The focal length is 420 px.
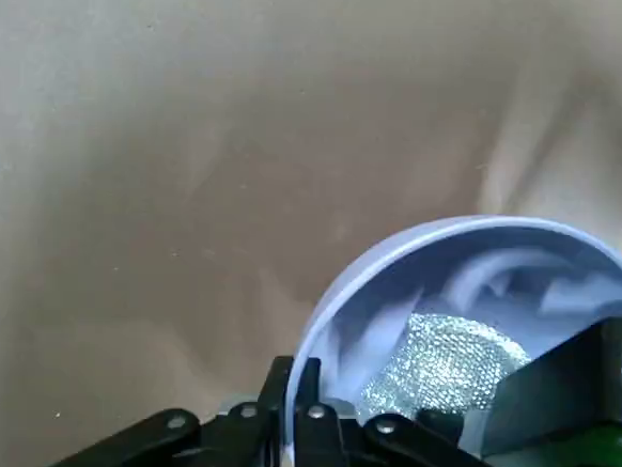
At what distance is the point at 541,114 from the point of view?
0.583 feet

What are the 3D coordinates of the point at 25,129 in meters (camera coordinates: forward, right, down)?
(0.155, -0.105, -0.038)

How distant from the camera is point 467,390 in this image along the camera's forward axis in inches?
6.69

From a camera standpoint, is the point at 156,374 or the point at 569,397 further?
the point at 156,374

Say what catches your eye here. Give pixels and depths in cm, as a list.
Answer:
- purple bowl (478, 251): 15.1 cm
- silver sponge cloth (446, 361): 16.9 cm

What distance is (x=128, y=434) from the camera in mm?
99

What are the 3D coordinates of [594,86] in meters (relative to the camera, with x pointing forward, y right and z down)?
(0.177, 0.123, -0.064)

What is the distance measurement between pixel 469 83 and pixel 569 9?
49mm

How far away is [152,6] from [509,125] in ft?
0.49

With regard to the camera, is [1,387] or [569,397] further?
[1,387]

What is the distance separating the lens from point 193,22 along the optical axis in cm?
15.3

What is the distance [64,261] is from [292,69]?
11.9cm

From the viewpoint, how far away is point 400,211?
0.18m

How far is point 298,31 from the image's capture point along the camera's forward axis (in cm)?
15.8

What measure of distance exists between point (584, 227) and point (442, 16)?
11.8 cm

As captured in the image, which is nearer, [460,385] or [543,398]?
[543,398]

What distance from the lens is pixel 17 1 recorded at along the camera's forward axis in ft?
0.47

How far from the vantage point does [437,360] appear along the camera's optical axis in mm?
169
